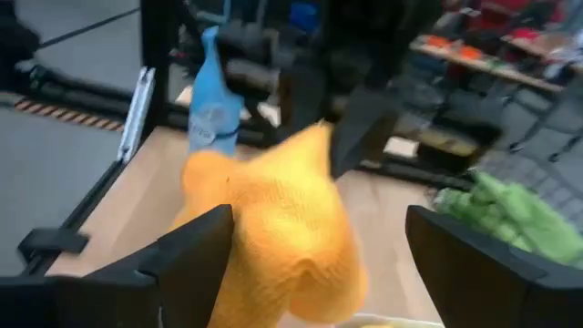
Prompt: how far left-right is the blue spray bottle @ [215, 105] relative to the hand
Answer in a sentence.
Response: My estimate is 95 mm left.

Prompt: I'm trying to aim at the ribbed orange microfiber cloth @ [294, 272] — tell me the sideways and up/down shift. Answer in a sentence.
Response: Slide 10 mm left and 12 mm down.

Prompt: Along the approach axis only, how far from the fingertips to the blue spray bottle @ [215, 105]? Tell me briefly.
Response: 228 mm more.

